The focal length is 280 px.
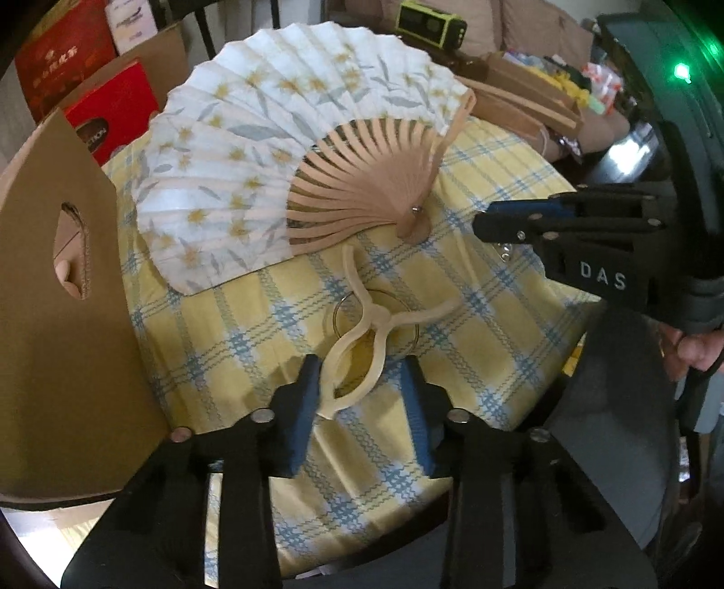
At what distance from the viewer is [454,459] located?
2.44 inches

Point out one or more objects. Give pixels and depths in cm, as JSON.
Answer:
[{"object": "cream clip", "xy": [362, 345], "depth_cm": 13.1}]

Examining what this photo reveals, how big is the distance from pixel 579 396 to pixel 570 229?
0.08 metres

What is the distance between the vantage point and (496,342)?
5.34 inches

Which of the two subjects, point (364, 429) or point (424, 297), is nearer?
point (364, 429)

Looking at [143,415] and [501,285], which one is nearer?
[143,415]

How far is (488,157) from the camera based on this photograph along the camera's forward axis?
0.658 feet

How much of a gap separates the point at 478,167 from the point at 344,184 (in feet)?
0.39

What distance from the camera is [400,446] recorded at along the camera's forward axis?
4.46 inches

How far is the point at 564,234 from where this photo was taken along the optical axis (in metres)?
0.09

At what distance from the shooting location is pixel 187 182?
0.13 meters

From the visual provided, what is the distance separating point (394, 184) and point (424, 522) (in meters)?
0.18

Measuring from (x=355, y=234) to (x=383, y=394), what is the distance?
9.0 centimetres

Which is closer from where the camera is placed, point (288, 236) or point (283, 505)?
point (283, 505)

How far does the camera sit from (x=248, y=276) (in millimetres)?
145

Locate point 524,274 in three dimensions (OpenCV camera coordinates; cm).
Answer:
(10.5, -1.1, 15.5)

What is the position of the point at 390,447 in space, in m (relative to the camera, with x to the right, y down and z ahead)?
(0.014, 0.071, 0.113)

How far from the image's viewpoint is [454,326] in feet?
0.46
